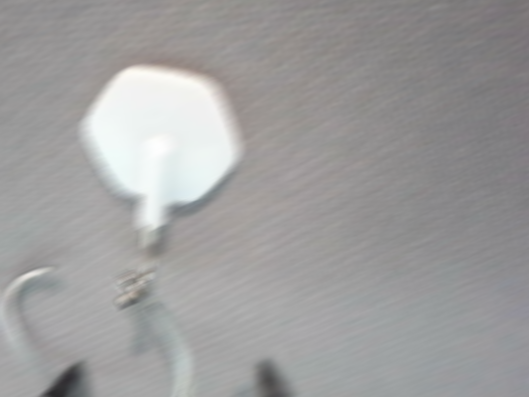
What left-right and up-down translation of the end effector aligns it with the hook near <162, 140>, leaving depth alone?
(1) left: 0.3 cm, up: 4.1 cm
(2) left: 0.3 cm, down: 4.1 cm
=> (1) left: 0.3 cm, up: 4.1 cm
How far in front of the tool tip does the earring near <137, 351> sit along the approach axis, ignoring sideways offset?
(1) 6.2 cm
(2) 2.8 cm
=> (2) 2.8 cm
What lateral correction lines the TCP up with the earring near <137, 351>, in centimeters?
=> Left: 1.6 cm.
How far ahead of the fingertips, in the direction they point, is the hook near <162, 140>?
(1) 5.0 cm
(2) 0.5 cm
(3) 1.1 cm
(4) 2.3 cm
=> (4) 2.3 cm
